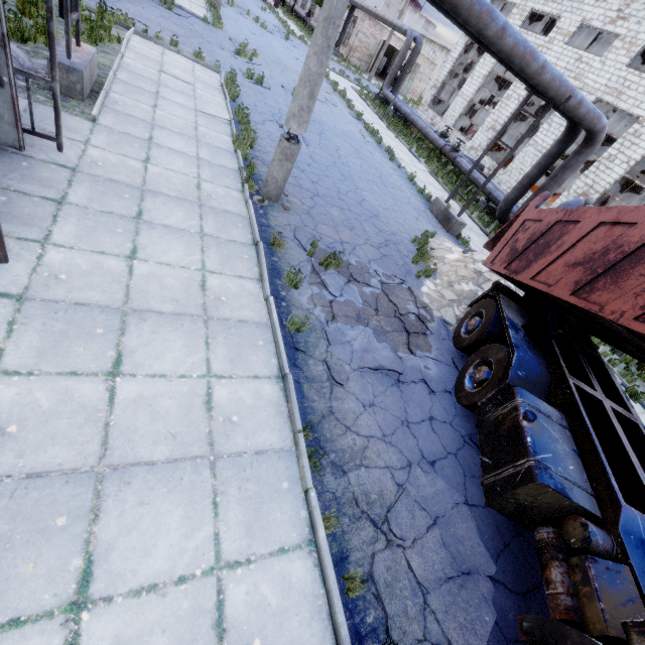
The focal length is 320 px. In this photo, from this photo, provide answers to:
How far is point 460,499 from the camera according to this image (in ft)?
14.9

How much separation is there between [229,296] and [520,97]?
86.3 ft

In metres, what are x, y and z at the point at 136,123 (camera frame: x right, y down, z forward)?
(-4.25, -4.55, 7.38)

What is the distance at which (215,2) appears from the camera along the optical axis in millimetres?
21016

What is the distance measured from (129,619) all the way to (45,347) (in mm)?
2683

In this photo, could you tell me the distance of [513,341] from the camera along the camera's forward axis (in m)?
5.32

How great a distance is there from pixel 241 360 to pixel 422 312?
463cm

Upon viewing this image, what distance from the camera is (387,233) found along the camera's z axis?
32.5 feet

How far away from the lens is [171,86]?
32.0 feet

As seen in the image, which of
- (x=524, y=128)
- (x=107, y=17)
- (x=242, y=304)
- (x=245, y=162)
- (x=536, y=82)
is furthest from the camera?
(x=524, y=128)

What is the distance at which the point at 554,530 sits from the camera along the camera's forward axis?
3.53m

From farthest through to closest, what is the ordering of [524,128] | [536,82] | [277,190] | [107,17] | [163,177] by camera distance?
[524,128] > [107,17] > [536,82] > [277,190] > [163,177]

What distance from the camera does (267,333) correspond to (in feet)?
16.5

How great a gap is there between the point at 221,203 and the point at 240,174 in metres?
1.69

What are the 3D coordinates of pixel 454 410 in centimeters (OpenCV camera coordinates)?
(238, 160, 584)

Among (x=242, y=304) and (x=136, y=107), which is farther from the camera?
(x=136, y=107)

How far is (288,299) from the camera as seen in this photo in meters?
5.76

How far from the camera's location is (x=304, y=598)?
3.05 meters

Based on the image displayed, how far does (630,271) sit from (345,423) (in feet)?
13.1

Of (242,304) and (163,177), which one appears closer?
(242,304)

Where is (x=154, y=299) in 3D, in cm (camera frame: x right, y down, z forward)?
(-233, -31, 447)

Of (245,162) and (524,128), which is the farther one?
(524,128)

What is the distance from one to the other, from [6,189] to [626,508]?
8592 millimetres
